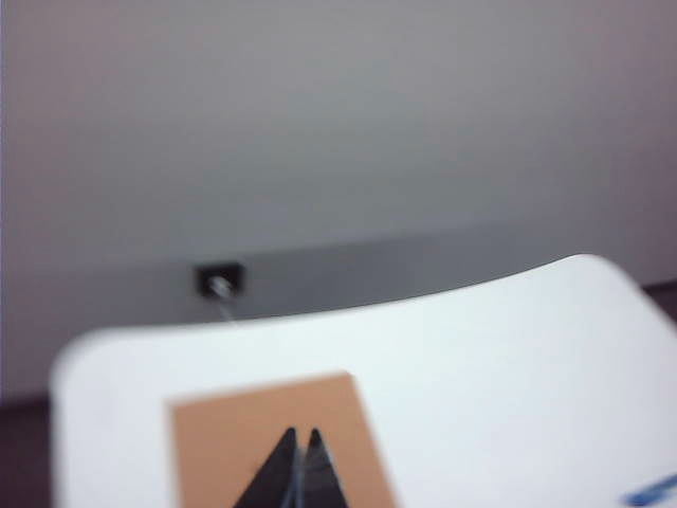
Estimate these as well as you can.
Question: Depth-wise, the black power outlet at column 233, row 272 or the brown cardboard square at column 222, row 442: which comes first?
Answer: The brown cardboard square.

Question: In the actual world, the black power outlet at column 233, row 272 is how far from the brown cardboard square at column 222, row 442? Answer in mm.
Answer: 570 millimeters.

